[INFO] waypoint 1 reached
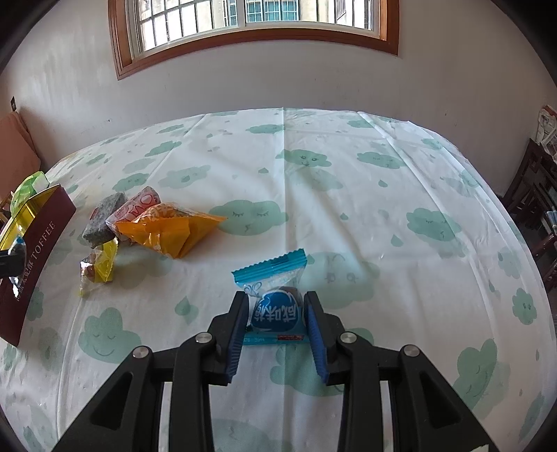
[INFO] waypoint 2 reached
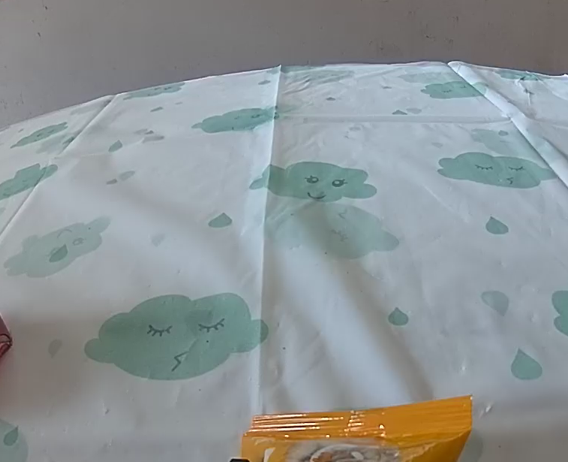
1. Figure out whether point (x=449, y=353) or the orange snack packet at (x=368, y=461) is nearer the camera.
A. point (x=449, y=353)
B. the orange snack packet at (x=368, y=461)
B.
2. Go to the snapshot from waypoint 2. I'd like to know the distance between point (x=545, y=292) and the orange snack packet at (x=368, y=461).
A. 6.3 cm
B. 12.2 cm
B.
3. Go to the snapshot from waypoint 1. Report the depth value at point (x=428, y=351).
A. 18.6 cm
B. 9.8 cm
B.
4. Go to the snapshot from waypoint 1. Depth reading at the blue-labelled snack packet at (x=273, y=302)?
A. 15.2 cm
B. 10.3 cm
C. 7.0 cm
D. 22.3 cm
B.
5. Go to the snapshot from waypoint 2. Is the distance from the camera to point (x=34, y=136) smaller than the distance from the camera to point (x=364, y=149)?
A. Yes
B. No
B.
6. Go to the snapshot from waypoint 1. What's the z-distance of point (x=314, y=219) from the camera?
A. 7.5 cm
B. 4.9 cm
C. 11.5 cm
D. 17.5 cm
D.
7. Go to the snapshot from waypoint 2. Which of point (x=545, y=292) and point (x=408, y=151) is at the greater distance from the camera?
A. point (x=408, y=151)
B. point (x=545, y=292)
A.
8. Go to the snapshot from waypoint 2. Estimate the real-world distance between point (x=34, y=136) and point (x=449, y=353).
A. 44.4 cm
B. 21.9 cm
A.
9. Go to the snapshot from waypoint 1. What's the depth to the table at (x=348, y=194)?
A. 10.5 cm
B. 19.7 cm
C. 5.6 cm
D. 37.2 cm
B.
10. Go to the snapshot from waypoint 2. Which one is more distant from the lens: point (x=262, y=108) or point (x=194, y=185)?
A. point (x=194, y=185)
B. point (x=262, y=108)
B.
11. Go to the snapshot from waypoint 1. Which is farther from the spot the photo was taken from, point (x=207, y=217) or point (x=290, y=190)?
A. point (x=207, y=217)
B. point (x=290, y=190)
B.
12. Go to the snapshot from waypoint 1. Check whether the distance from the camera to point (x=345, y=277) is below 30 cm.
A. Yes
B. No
A.
